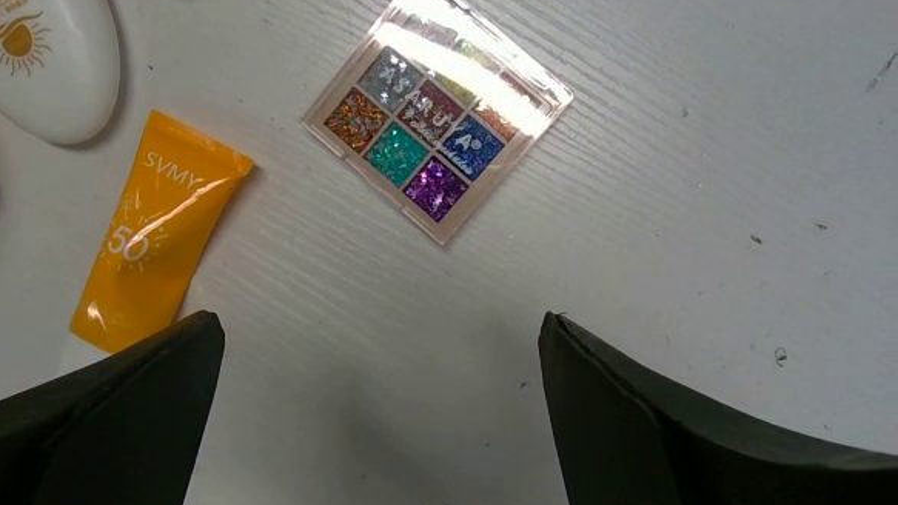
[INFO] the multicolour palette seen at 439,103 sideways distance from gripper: Right: 1.8cm
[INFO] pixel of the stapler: No stapler visible
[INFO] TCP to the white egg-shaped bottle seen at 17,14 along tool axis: 12.0cm
